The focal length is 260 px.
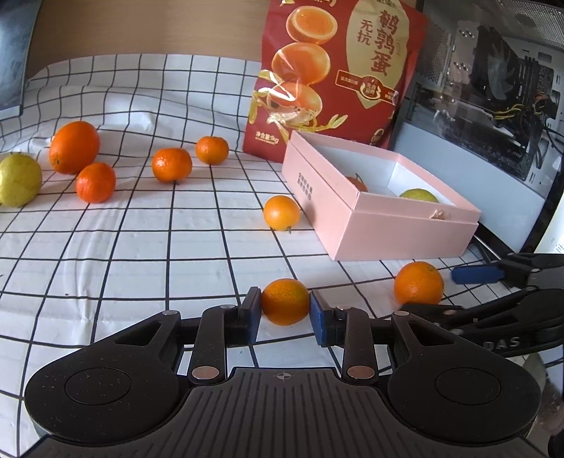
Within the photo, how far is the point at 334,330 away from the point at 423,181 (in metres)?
0.34

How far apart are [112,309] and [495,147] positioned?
47.7 centimetres

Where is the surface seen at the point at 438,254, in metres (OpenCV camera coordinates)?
(0.180, 0.025, 0.266)

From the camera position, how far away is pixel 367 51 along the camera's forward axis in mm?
323

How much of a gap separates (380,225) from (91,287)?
23.1 centimetres

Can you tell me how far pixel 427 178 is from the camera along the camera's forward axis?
34.1 centimetres

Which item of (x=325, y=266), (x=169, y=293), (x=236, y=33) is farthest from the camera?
(x=236, y=33)

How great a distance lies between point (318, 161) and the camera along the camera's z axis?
259 mm

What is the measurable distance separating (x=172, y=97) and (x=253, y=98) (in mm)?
139

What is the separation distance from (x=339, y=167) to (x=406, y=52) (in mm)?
250

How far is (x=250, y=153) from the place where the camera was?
1.397 ft

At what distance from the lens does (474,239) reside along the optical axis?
297 millimetres

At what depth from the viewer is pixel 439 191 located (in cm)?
32.0

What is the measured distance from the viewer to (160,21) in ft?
0.99

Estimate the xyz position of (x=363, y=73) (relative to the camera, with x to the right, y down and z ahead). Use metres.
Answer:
(0.127, -0.248, 0.342)

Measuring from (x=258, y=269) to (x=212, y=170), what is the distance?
198mm

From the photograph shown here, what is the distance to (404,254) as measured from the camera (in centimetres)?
24.7

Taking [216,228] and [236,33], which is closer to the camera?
[216,228]

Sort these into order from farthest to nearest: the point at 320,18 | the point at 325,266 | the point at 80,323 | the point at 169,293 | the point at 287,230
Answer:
the point at 320,18 → the point at 287,230 → the point at 325,266 → the point at 169,293 → the point at 80,323

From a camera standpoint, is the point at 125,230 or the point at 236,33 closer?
the point at 125,230

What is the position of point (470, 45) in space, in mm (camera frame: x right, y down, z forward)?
(301, -301, 255)

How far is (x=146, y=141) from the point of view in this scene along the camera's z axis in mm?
335

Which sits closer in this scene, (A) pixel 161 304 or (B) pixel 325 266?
(A) pixel 161 304
